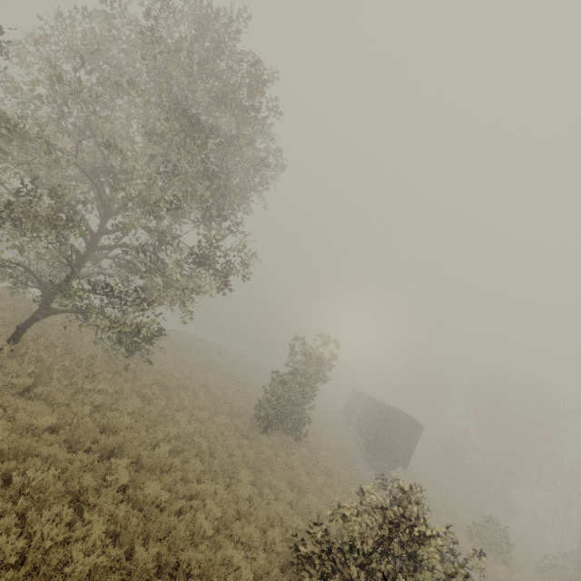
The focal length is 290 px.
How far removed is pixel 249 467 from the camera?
12.8 metres

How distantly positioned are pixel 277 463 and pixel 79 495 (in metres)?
8.77

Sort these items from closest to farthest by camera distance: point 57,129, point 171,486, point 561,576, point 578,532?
point 171,486, point 57,129, point 561,576, point 578,532

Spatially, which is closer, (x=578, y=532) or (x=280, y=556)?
(x=280, y=556)

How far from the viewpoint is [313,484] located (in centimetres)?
1436

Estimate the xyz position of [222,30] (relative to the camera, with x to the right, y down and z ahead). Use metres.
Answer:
(-2.02, -7.76, 8.67)

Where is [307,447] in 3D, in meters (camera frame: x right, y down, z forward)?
(1.12, 10.41, 19.31)

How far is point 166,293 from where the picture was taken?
36.9 ft

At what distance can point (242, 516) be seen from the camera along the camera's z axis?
9008 mm

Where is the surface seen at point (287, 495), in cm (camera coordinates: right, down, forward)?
(-13, 816, 1158)

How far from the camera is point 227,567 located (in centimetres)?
696

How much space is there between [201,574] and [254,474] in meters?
6.30

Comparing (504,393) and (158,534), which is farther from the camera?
(504,393)

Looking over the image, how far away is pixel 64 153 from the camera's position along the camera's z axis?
991 cm

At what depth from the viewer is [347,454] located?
929 inches

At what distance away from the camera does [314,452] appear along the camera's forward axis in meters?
19.8

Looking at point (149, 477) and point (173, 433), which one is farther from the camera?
point (173, 433)

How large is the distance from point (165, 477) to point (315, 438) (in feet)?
58.7

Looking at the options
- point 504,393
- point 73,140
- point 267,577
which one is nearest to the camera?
point 267,577

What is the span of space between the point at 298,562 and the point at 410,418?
2020 centimetres

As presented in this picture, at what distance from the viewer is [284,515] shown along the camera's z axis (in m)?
10.6
